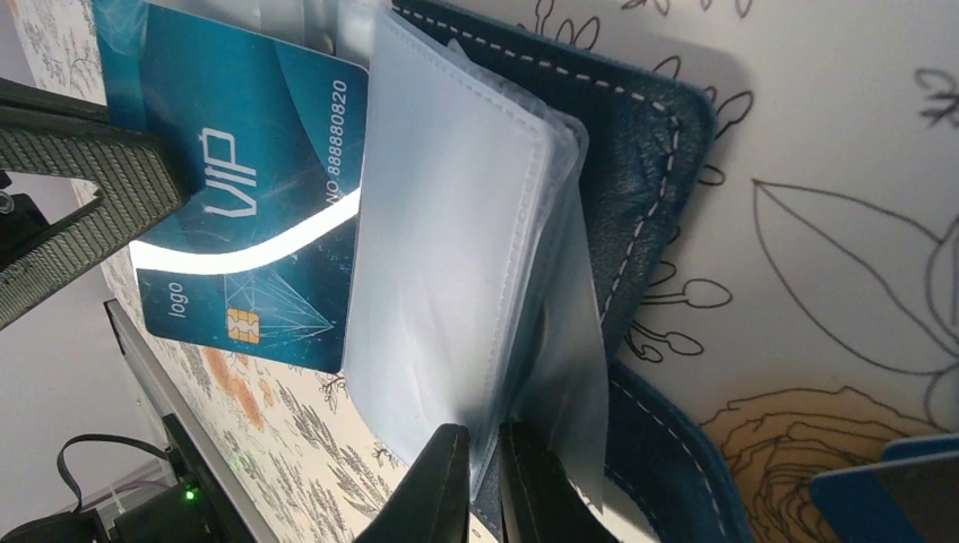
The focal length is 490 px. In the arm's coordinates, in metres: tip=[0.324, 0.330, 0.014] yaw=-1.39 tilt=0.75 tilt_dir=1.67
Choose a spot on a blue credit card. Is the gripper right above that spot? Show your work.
Blue credit card: at (255, 102)
Where the gripper would land: (491, 448)
Gap right in the picture ≈ -0.050 m
Gap up in the picture ≈ 0.064 m
Picture right, in the arm's axes = (cos(yaw), sin(yaw)) = (cos(-1.39), sin(-1.39)) = (0.180, -0.984)
Picture up, in the arm's axes = (-sin(yaw), cos(yaw)) = (0.984, 0.180)
Move = gap right * picture right + gap up * picture up = -0.050 * (0.180, -0.984) + 0.064 * (0.984, 0.180) = (0.054, 0.061) m
New position = tip + move = (0.324, 0.330) + (0.054, 0.061) = (0.378, 0.391) m
Length of the move = sqrt(0.054^2 + 0.061^2) = 0.081 m
Lined up (within 0.02 m)? 0.081 >= 0.02, so no
